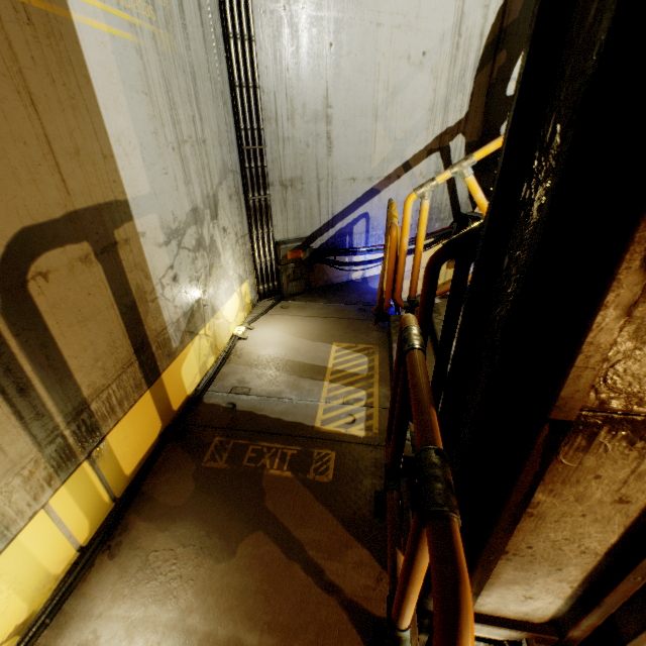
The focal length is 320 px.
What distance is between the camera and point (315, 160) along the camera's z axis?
4324 mm

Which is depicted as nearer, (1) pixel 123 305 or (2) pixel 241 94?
(1) pixel 123 305

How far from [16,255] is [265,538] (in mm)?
2034

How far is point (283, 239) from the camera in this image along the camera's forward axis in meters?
4.62

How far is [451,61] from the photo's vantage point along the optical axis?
14.9 ft

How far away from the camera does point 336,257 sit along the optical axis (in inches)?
203

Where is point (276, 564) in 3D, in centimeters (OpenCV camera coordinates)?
(-27, 141, 188)

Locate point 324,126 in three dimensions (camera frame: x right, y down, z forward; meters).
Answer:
(0.02, -2.54, 4.18)

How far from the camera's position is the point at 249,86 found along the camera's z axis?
3.56 meters

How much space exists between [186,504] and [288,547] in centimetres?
77

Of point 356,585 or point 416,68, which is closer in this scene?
point 356,585

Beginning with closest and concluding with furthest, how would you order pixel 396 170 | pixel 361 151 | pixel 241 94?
pixel 241 94 < pixel 361 151 < pixel 396 170

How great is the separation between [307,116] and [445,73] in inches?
87.9

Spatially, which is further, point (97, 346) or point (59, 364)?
point (97, 346)

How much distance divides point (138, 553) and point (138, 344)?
132 centimetres

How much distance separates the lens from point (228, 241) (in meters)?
3.74

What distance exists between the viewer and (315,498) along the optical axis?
87.3 inches

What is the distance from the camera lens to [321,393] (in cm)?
311

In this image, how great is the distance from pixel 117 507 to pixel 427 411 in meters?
2.21

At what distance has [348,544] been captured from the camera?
1.97 meters

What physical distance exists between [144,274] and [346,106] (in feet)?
11.3

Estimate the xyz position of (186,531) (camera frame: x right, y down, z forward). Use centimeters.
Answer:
(-87, 132, 204)

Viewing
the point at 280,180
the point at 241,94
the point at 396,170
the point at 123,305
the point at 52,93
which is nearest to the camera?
the point at 52,93
